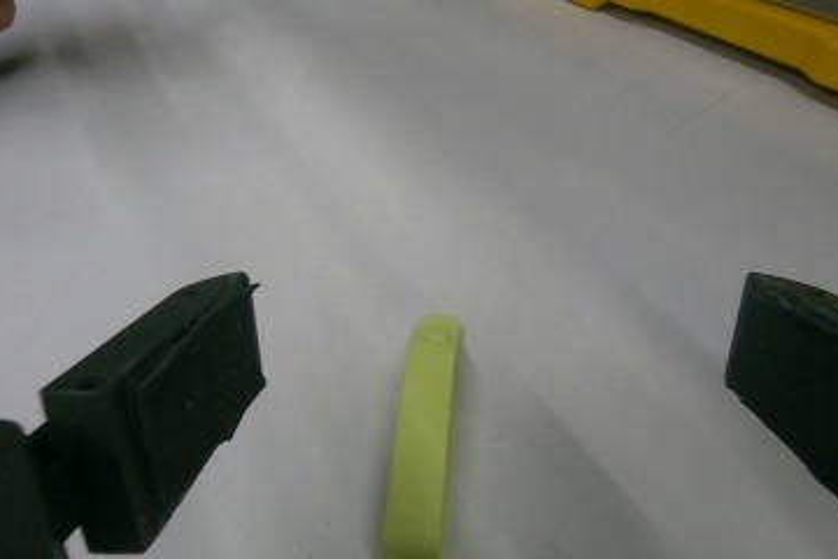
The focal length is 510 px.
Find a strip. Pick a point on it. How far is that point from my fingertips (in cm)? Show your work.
Where the fingertips would meet: at (490, 318), depth ≈ 11.2 cm
Strip: at (424, 448), depth ≈ 12.4 cm
Forward = object depth − fingertip depth = 12.4 − 11.2 = 1.2 cm
Right of the fingertips ≈ -1.5 cm
Down from the fingertips ≈ 3.3 cm
Distance = √(forward² + right² + down²) = √(1.2² + (-1.5)² + 3.3²) = 3.8 cm
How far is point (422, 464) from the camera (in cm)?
12.2
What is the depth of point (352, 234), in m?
0.18
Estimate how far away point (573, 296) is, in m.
0.16
